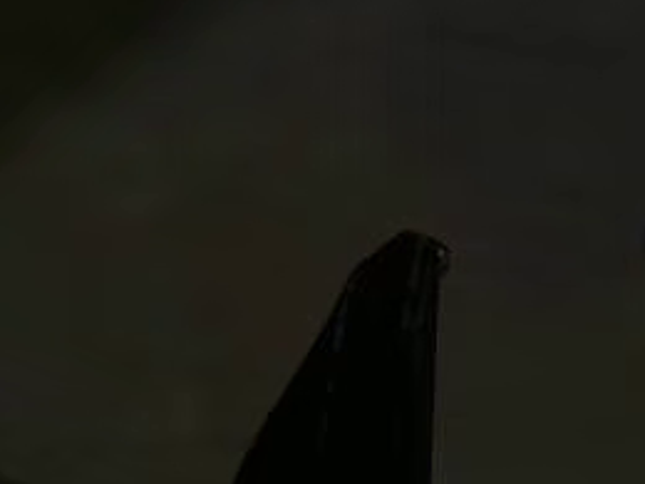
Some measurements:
> Need depth of the surface at (31, 152) from the camera.
10.7 inches
> How much distance separates the camera from the surface at (507, 18)?
12.5 inches
> The surface at (226, 174) is how far from the surface at (363, 284)?
8.3 inches
> Give me the depth of the surface at (343, 3).
11.2 inches
> How far does the camera sit from the surface at (539, 21)?
12.8 inches
> In terms of distance to the camera, which is greater: the surface at (363, 284) or the surface at (303, 127)?
the surface at (303, 127)
